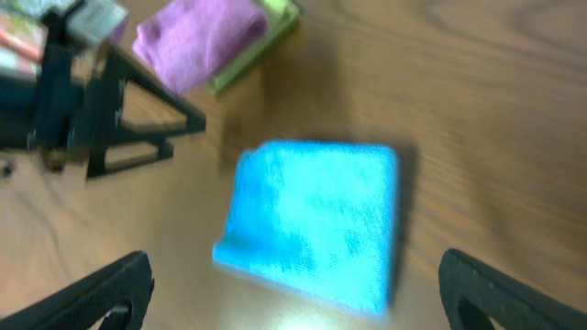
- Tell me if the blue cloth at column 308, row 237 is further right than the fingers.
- yes
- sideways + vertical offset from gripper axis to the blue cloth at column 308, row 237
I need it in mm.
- Move 14 millimeters to the right and 86 millimeters down.
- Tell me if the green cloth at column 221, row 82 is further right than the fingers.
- no
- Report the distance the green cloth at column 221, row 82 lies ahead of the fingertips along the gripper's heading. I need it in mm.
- 324 millimeters in the pointing direction.
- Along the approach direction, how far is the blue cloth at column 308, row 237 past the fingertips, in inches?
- Something like 4.9 inches.
